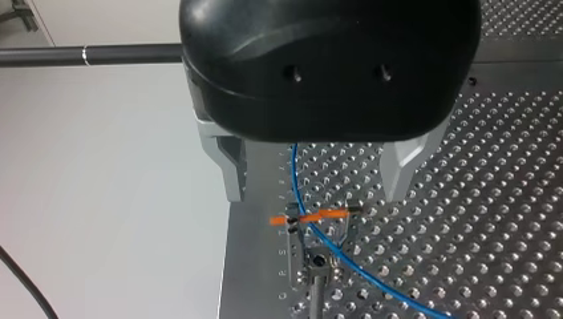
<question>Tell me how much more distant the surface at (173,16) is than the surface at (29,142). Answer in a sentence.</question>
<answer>My estimate is 414 mm.</answer>
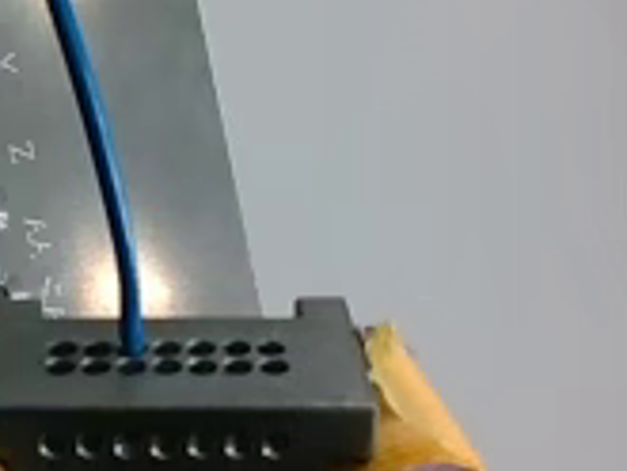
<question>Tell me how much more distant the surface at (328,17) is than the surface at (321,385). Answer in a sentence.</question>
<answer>My estimate is 773 mm.</answer>
